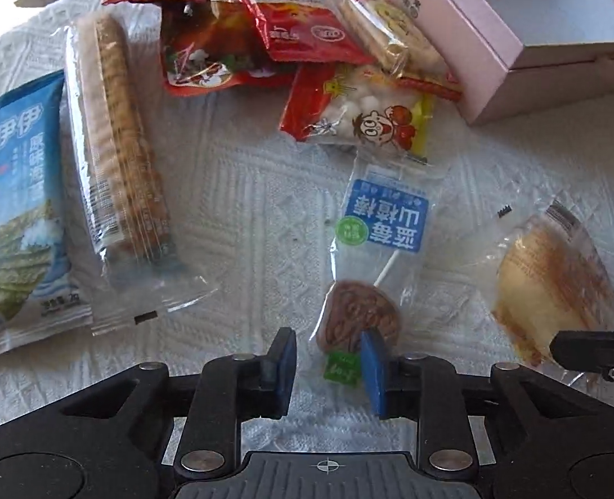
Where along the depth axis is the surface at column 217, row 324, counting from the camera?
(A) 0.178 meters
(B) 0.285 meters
(A) 0.178 meters

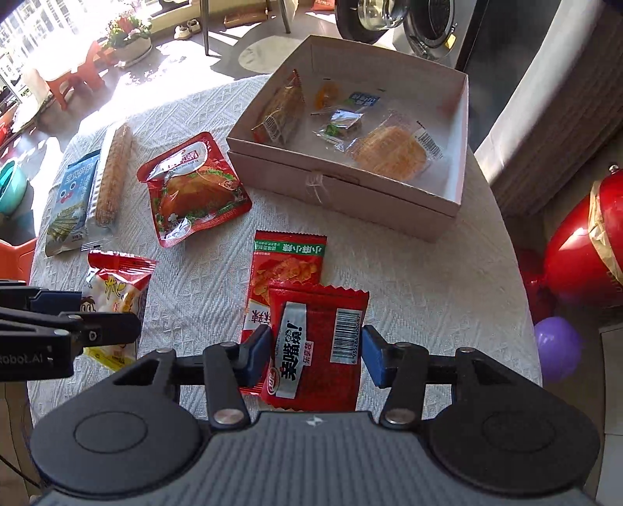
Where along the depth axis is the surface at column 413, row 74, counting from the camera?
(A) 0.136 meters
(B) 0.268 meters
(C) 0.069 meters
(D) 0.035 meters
(B) 0.268 meters

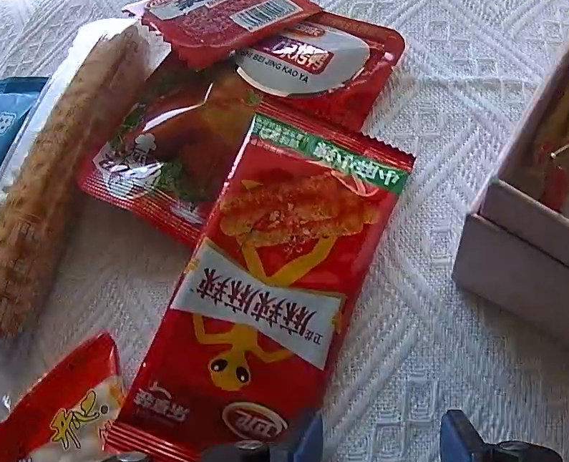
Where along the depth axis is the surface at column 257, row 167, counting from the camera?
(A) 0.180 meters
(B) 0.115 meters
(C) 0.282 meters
(A) 0.180 meters

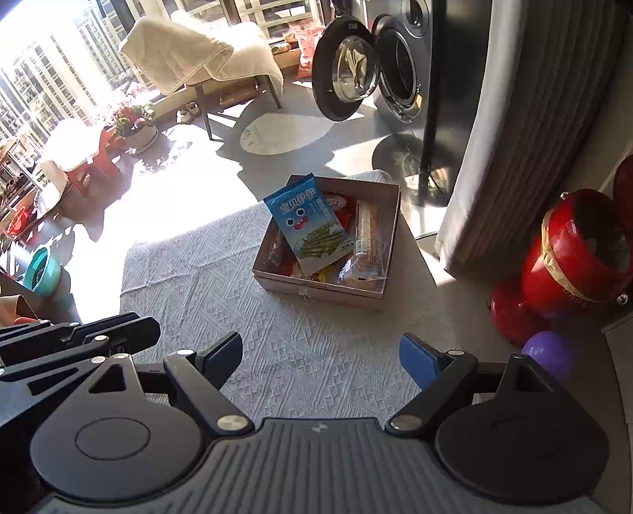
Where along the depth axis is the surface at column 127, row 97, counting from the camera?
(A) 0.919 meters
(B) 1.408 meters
(B) 1.408 meters

